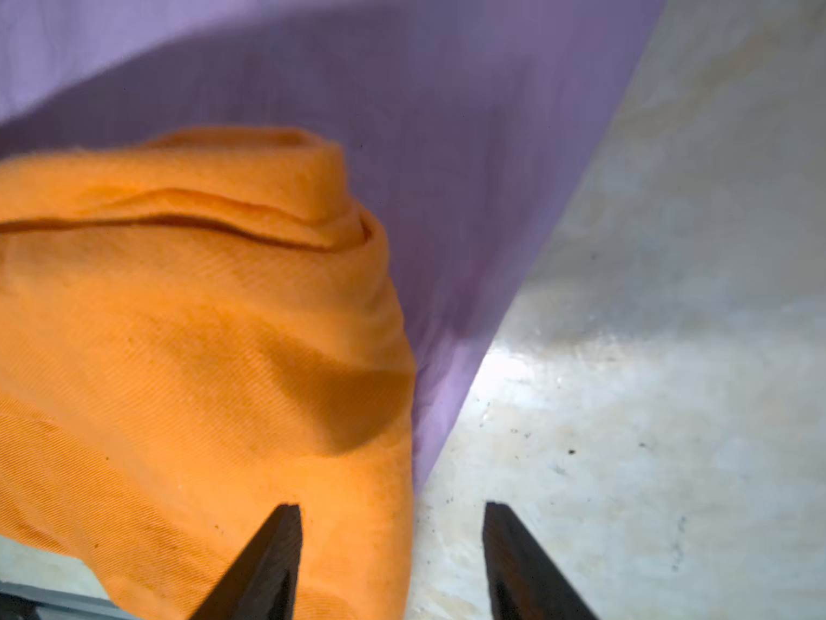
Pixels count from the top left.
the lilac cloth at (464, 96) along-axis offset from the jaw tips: 0.061 m
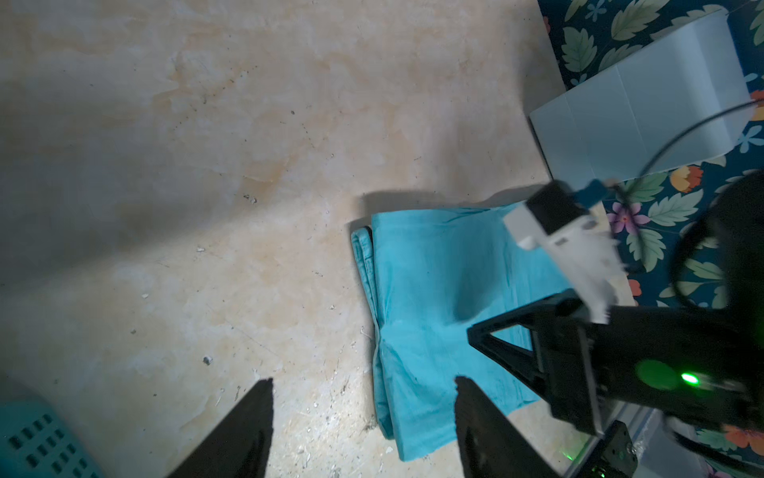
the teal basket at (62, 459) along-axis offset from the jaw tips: 0.023 m
